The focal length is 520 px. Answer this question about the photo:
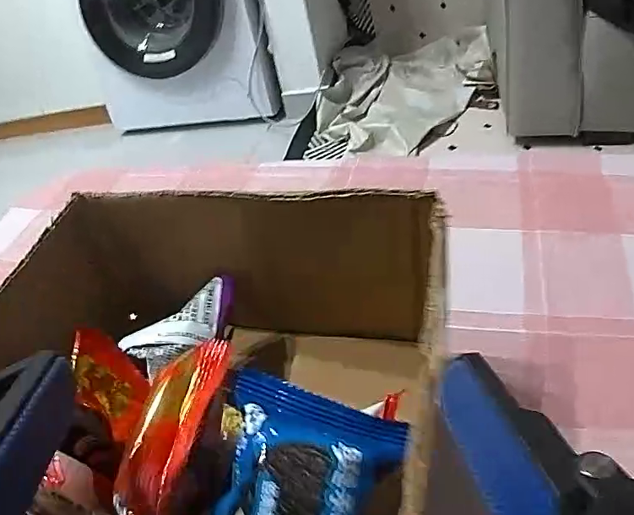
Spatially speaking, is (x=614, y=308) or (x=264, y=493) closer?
(x=264, y=493)

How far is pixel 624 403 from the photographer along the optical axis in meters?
0.271

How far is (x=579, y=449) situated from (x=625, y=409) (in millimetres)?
43

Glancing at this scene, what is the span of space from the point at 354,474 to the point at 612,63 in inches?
64.46

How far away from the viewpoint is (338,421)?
194 mm

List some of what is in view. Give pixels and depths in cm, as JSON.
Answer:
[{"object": "blue cookie pack", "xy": [304, 474], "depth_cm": 17.8}]

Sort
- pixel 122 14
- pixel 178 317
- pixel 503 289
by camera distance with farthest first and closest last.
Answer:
pixel 122 14 > pixel 503 289 > pixel 178 317

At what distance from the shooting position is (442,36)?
8.400 feet

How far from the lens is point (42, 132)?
2.538 metres

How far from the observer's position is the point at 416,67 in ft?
7.428

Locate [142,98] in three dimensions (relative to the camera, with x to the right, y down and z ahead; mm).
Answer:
(-768, -704, 2132)

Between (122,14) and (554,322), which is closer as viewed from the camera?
(554,322)

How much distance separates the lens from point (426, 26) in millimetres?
2560

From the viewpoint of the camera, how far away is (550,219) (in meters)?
0.411

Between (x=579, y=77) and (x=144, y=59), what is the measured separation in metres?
1.649

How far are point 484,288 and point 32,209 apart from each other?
0.527 m

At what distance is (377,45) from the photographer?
2.666 meters

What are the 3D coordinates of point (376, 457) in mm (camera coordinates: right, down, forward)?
(23, 75, 185)
